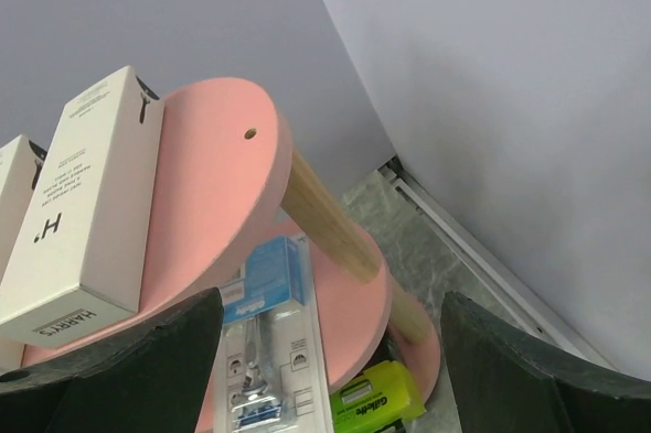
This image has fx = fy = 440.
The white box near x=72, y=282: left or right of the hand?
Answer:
left
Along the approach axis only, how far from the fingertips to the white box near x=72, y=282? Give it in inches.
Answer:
0.8
